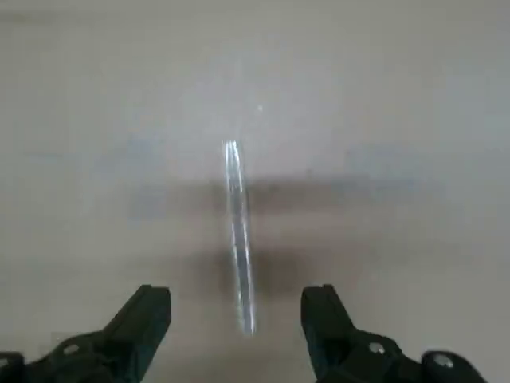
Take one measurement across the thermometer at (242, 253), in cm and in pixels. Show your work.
Actual size ≈ 18.2 cm
Edge pixels: (231, 141), (250, 334)
Size in pixels = sqrt((250 - 231)^2 + (334 - 141)^2) = 194 px
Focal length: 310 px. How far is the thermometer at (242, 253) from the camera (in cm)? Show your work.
Depth = focal length * actual size / size in pixels = 310 * 18.2 / 194 = 29.1 cm
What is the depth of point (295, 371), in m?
0.299
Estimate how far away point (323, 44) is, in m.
0.266
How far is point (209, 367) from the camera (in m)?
0.297
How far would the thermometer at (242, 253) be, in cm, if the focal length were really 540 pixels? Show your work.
Depth = focal length * actual size / size in pixels = 540 * 18.2 / 194 = 50.7 cm
